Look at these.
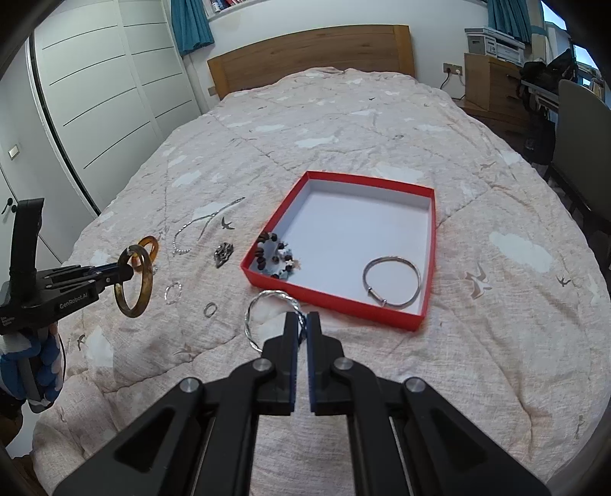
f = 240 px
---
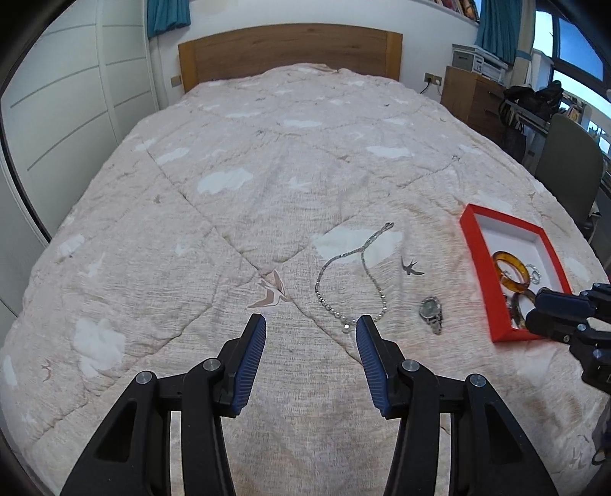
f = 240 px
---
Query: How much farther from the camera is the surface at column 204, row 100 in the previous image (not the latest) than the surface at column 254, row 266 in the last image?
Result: 139.0 centimetres
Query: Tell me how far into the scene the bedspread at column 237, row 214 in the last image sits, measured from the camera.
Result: 31.8 centimetres
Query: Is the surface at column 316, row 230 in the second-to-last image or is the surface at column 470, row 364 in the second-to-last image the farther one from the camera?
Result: the surface at column 316, row 230 in the second-to-last image
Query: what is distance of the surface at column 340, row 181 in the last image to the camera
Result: 37.7 centimetres
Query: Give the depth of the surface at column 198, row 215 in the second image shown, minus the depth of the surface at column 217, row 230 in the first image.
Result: -5.3 centimetres
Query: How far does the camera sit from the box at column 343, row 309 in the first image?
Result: 22.9 centimetres
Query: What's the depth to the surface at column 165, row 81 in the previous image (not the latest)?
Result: 119.2 centimetres
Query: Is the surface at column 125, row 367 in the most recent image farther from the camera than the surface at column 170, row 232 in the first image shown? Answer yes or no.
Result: no
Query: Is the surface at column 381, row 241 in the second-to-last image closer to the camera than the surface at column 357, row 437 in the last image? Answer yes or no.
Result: no
